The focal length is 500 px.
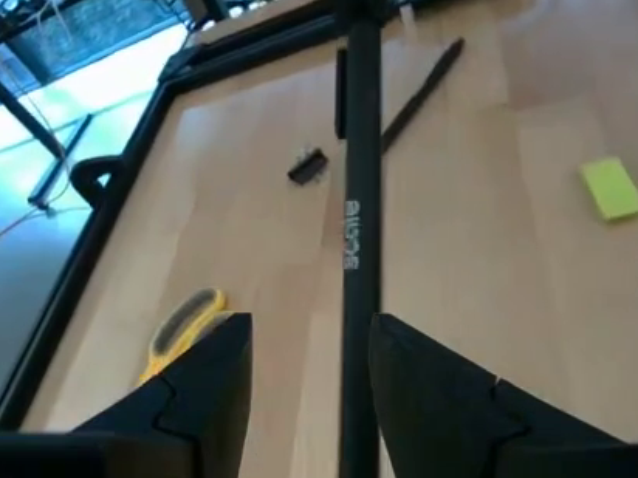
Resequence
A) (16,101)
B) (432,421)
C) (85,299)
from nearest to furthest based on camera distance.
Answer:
(432,421) → (85,299) → (16,101)

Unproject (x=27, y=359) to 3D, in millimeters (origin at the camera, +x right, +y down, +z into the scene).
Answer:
(-243, 101, 392)

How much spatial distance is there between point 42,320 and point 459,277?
0.347 meters

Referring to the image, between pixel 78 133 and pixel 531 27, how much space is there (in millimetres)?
2877

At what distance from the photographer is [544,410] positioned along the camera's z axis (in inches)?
2.69

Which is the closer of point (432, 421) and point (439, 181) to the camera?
point (432, 421)

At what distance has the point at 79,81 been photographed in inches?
133.99

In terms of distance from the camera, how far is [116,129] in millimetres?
2617

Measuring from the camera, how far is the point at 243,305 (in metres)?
0.364

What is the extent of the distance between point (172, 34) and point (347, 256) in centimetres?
346.3

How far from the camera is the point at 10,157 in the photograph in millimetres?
3129

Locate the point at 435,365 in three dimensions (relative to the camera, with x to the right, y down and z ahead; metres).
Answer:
(0.018, 0.020, 0.081)

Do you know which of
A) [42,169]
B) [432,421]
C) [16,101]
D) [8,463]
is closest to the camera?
[8,463]

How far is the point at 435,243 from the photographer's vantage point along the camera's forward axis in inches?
13.20

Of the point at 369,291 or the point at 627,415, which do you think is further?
the point at 627,415

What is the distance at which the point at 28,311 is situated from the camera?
76.15 inches

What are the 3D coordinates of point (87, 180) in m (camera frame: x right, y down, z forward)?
(-0.263, -0.067, 0.547)

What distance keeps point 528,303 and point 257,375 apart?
0.544 feet

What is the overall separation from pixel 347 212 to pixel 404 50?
41.4 cm

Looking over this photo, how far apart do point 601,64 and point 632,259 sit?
17.5cm

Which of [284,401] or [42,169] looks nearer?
[284,401]

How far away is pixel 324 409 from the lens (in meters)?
0.288

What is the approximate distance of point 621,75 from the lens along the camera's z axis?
1.208ft
